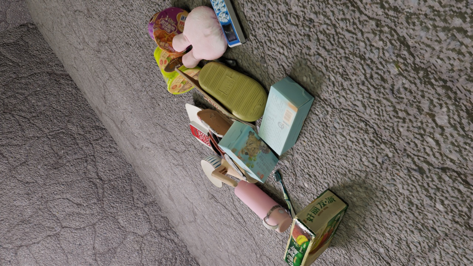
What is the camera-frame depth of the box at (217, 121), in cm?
93.2
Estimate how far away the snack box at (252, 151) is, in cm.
83.0
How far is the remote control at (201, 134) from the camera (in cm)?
107.0
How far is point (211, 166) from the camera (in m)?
1.123
